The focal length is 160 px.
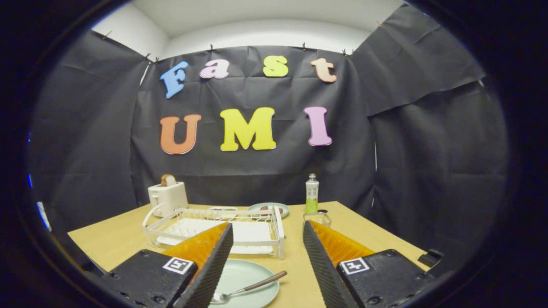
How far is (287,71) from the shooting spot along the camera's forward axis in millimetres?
1067

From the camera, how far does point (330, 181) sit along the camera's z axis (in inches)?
40.43

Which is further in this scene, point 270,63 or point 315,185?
point 270,63

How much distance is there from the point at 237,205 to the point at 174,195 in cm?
42.6

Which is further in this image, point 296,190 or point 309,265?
point 296,190

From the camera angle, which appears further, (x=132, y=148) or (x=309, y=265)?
(x=132, y=148)

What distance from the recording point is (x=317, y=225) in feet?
0.42

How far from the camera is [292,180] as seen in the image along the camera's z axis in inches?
39.57

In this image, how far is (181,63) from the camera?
98.6 centimetres

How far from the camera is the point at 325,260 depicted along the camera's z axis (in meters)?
0.07

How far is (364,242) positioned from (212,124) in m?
1.07

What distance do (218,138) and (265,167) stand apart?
366mm

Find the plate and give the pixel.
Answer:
[246,282]

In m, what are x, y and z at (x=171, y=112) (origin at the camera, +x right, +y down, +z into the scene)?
(-0.730, -0.353, 0.955)

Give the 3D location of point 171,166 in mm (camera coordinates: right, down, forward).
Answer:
(-685, 85, 925)

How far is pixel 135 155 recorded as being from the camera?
0.86 m

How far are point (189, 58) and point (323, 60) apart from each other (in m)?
1.12

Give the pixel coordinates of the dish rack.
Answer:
(249,232)

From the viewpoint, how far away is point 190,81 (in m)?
0.99
